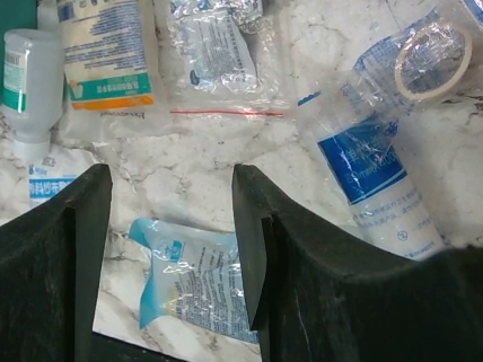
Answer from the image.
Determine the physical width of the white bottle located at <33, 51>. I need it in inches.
From the image, the width of the white bottle located at <33, 51> is estimated at 1.6 in.
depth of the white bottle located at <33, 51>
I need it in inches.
The depth of the white bottle located at <33, 51> is 12.5 in.
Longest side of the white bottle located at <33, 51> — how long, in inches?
Along its longest axis, the white bottle located at <33, 51> measures 4.1 in.
